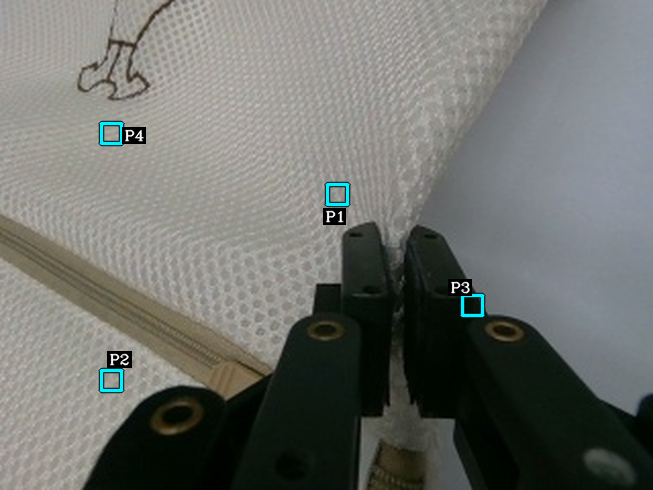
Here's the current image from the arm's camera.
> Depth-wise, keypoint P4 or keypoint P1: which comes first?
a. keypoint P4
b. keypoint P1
b. keypoint P1
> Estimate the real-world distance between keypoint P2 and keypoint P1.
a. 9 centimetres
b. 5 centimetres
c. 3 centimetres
a. 9 centimetres
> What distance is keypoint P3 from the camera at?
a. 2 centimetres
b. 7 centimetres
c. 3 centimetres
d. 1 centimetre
b. 7 centimetres
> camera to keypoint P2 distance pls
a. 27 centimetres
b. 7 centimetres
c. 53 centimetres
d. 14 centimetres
d. 14 centimetres
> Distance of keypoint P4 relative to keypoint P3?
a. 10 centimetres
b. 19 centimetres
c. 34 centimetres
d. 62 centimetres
b. 19 centimetres
